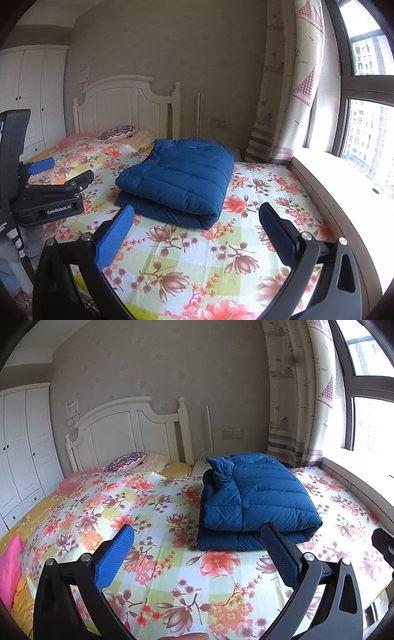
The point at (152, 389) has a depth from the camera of 108.5 cm.
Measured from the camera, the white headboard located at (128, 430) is 121.5 cm away.
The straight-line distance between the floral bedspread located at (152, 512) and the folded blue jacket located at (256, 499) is 30.2 cm.
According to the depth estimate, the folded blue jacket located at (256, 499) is 25.4 cm from the camera.
